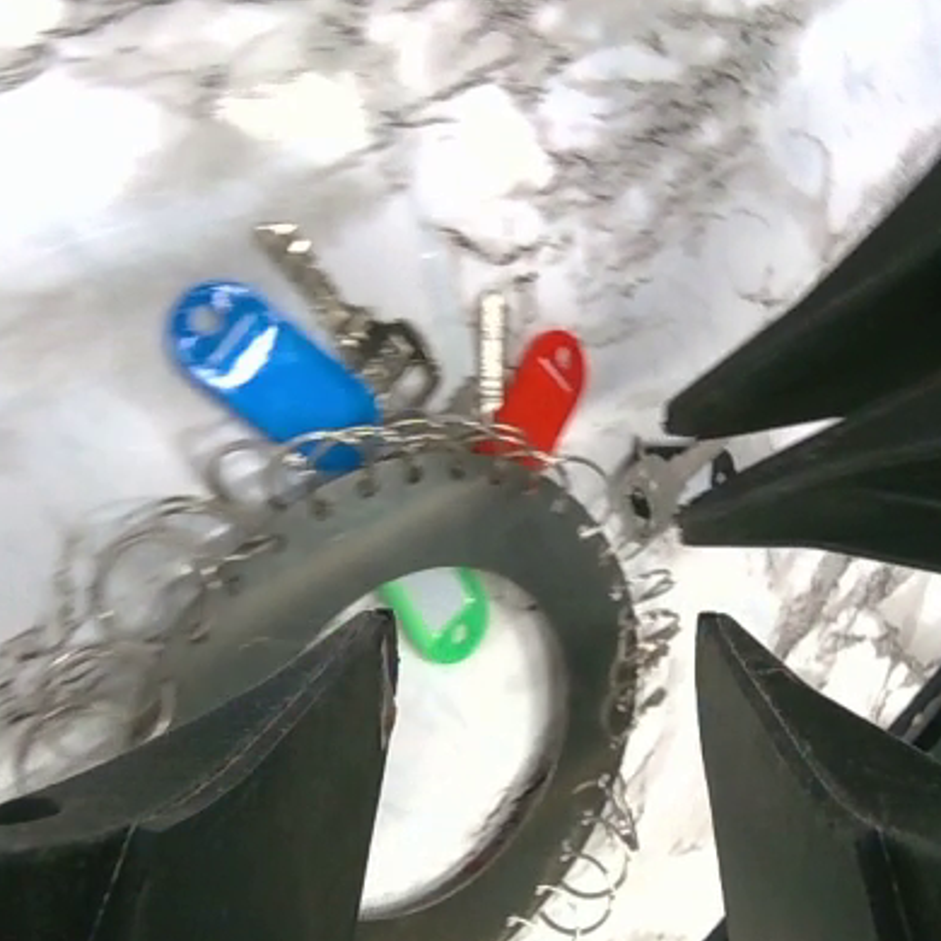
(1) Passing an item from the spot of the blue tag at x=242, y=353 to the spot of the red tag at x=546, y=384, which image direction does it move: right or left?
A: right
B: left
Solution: A
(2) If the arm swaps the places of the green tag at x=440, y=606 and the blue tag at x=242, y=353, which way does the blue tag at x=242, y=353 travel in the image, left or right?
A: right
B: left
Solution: A
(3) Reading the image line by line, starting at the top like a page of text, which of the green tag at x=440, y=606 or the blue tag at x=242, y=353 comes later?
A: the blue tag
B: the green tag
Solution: B
